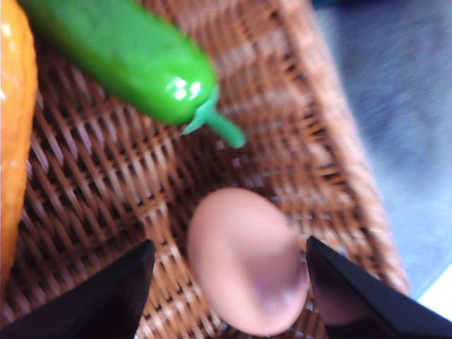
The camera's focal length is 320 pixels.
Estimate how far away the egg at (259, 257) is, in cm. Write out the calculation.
Real size ≈ 4.1 cm
Opposite edges: (195, 279), (297, 245)
Apparent size = √((297 − 195)² + (279 − 245)²) = 108 px
Distance from the camera = focal length × real size ÷ apparent size = 320 × 4.1 ÷ 108 = 12.1 cm
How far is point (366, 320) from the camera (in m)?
0.080
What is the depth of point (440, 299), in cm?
25.6
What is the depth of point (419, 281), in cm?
24.3
